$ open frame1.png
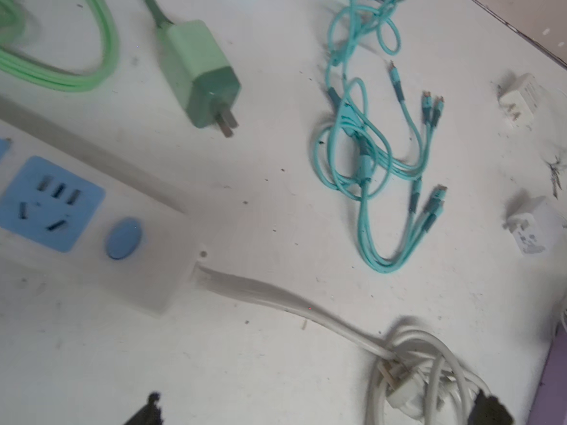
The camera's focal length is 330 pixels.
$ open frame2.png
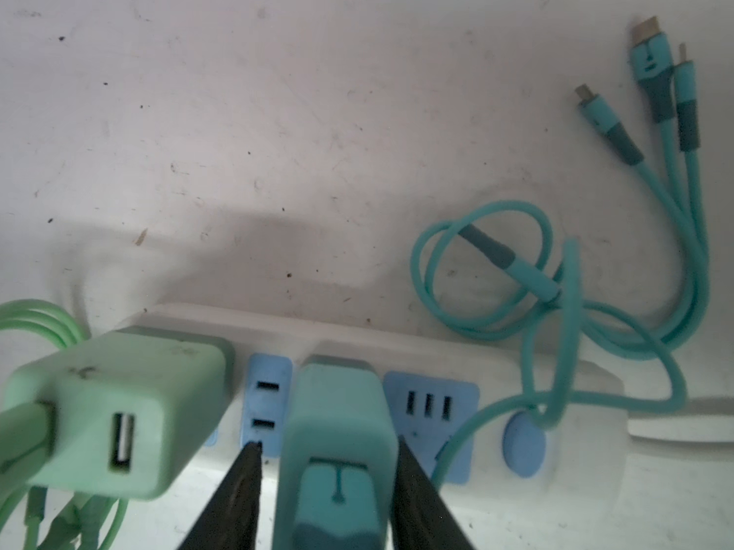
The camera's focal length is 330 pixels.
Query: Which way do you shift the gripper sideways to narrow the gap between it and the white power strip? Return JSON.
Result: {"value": "right"}
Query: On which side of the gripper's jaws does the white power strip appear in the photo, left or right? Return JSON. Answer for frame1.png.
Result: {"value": "left"}
